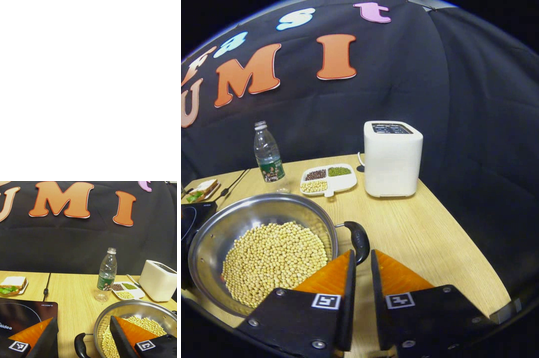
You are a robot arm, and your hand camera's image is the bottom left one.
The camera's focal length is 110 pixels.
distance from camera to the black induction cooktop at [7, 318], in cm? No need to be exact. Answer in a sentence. From where the picture was taken, the black induction cooktop at [7, 318] is about 17 cm away.
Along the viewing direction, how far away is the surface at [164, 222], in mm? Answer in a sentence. The surface at [164, 222] lies at roughly 643 mm from the camera.
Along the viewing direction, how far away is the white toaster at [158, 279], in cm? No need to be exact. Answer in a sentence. The estimated depth of the white toaster at [158, 279] from the camera is 38 cm.
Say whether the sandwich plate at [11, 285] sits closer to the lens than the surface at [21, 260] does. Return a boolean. True
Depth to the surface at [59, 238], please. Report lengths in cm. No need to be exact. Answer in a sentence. The z-distance from the camera to the surface at [59, 238] is 59 cm.
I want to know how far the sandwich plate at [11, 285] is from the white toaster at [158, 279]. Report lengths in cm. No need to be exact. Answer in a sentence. A straight line from the sandwich plate at [11, 285] to the white toaster at [158, 279] would be 60 cm long.
